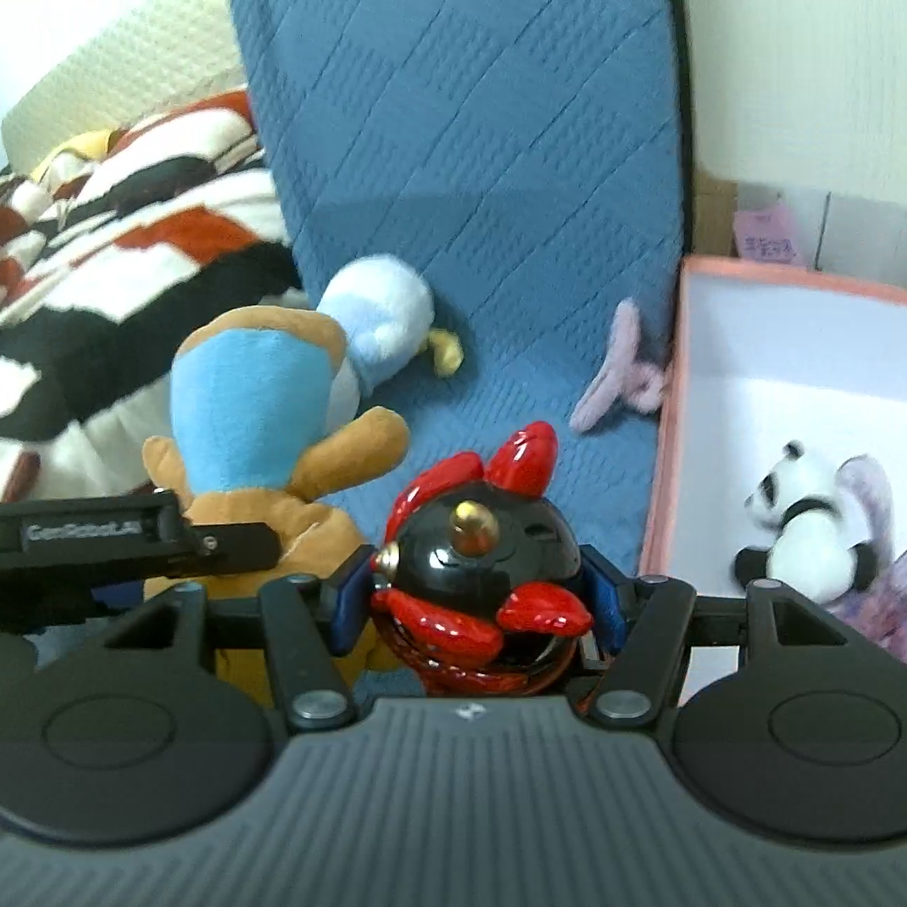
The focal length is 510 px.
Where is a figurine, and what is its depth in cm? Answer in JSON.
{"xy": [479, 566], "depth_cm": 10.2}
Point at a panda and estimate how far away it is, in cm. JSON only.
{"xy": [806, 524], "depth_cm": 25.3}
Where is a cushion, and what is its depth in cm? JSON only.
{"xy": [465, 174], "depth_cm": 35.9}
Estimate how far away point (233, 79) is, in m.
0.920
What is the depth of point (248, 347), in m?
0.210
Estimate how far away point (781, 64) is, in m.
0.242
